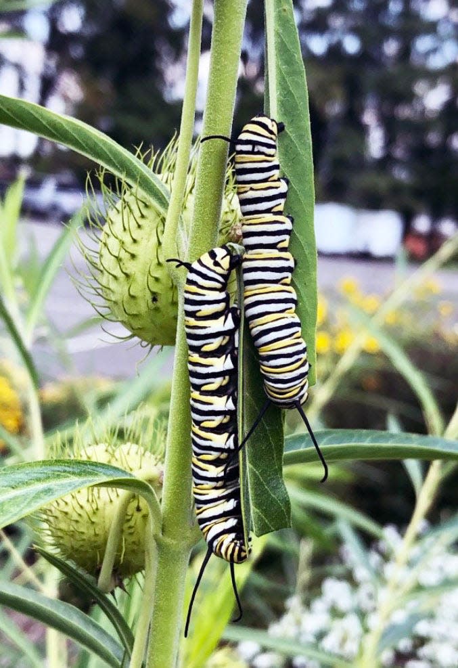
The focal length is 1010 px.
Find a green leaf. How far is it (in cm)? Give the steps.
Pixel: (259, 444)
Edge pixels: (239, 267), (269, 531)
Span in the image = √((269 - 239)² + (531 - 267)²) = 266 px
True span ≈ 3.8 cm
Distance from the camera = focal length × true span / span in the image = 1010 × 3.8 / 266 = 14.4 cm
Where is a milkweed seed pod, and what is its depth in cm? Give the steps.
Pixel: (143, 254)
Edge pixels: (128, 337), (175, 138)
Span in the image = √((175 - 128)² + (337 - 138)²) = 204 px
True span ≈ 3.6 cm
Distance from the camera = focal length × true span / span in the image = 1010 × 3.6 / 204 = 17.8 cm
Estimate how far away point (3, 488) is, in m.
0.13
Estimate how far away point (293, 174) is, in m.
0.15
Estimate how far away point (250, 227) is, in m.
0.15
